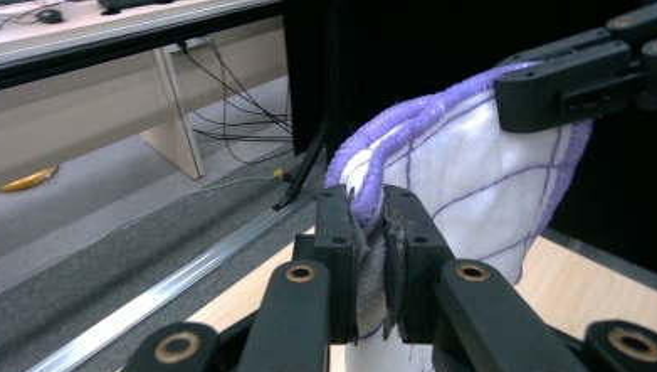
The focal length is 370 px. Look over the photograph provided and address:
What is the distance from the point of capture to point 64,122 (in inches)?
48.64

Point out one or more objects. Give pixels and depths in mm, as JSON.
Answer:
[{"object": "cloth", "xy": [473, 189], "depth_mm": 140}]

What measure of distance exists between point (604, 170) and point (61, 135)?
5.224ft

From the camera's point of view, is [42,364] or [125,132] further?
[125,132]

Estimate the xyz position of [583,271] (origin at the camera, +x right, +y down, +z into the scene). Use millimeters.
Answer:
(343, 115, 479)

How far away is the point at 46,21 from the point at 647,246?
179.6 cm

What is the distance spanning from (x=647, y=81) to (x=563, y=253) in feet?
1.56

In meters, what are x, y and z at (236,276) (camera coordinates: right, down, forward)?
(-0.321, 0.316, 1.273)

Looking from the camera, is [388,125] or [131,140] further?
[131,140]

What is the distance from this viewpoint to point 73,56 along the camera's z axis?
790mm

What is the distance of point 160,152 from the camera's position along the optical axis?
6.211ft

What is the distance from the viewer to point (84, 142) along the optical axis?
4.301ft

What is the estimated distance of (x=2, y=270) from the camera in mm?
1317

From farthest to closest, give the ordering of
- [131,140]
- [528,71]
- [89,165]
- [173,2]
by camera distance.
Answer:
[131,140] → [89,165] → [173,2] → [528,71]

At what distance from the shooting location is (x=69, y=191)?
65.93 inches

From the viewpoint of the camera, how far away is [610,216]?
831mm

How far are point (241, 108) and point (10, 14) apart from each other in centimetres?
113.6

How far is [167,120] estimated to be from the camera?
4.950ft
